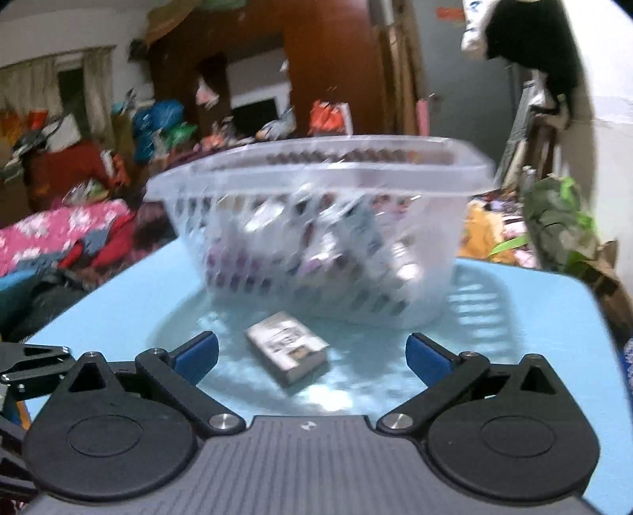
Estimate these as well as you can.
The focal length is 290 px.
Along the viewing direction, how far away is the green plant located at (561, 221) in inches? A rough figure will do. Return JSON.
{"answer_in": 25}
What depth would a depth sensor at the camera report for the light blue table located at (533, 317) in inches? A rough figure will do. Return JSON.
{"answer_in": 8}
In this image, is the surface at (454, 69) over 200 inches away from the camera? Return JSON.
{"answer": false}
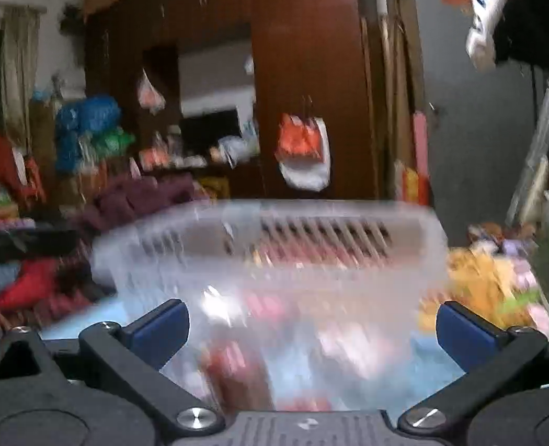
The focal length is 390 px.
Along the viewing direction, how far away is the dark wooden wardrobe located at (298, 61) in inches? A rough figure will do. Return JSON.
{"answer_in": 94}
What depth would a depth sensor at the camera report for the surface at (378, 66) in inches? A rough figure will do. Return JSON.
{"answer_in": 93}
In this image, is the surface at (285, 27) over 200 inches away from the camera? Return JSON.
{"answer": false}
